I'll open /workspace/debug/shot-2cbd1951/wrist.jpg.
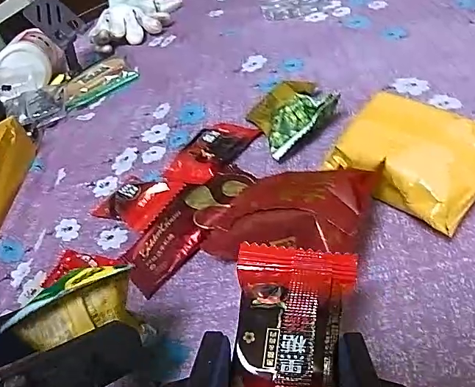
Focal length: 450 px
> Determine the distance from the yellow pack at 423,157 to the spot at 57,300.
About 6.1 in apart.
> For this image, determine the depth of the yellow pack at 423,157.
The yellow pack at 423,157 sits about 6.9 in away.
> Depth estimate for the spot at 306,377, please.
4.3 in or so.
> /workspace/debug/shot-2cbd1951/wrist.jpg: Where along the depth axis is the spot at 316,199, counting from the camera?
Roughly 6.9 in.
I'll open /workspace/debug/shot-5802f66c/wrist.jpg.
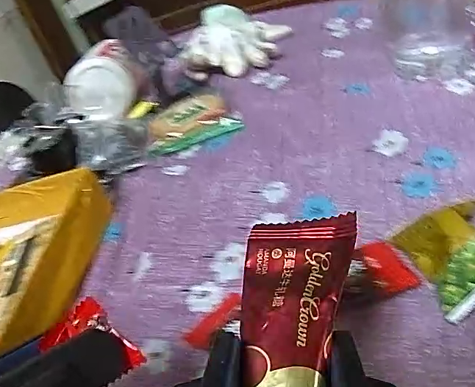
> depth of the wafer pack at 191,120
The camera is 16.0 in from the wafer pack at 191,120.
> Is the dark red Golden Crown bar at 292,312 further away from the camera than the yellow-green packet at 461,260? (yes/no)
No
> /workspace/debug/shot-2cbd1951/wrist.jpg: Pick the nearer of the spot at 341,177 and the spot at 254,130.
The spot at 341,177 is nearer.
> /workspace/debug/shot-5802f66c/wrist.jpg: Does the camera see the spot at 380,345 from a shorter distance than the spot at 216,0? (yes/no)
Yes
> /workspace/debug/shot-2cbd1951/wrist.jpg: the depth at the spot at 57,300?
Around 6.2 in.
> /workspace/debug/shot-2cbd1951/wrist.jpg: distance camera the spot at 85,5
About 48.7 in from the camera.
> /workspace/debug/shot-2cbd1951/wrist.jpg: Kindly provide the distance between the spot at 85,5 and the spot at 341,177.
~51.3 in
